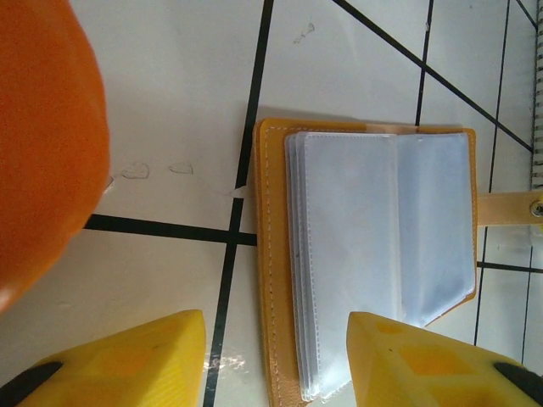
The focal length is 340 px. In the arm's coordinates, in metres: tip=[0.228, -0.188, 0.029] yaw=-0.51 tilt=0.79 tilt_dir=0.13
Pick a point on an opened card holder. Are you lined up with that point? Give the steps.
Opened card holder: at (373, 254)
Where the gripper would land, going straight down: (233, 307)
Error right in the image ≈ 0.062 m
Error up in the image ≈ 0.013 m
Image right, in the arm's axes = (cos(yaw), sin(yaw)) = (cos(-0.51), sin(-0.51)) = (0.873, -0.488)
Image up, in the arm's axes = (-sin(yaw), cos(yaw)) = (0.488, 0.873)
Move = error right × image right + error up × image up = 0.062 × (0.873, -0.488) + 0.013 × (0.488, 0.873) = (0.060, -0.019) m
New position = tip + move = (0.228, -0.188) + (0.060, -0.019) = (0.288, -0.207) m
Length of the move = √(0.060² + (-0.019)²) = 0.063 m
Lined up (within 0.02 m)? 0.063 ≥ 0.02, so no
